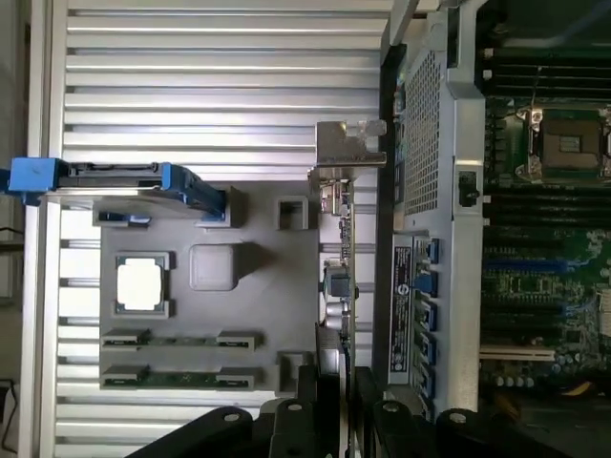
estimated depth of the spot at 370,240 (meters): 0.38
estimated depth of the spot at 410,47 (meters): 0.32
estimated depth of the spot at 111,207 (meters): 0.30
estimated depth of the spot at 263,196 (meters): 0.38
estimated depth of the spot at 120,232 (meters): 0.38
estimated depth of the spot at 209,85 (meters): 0.39
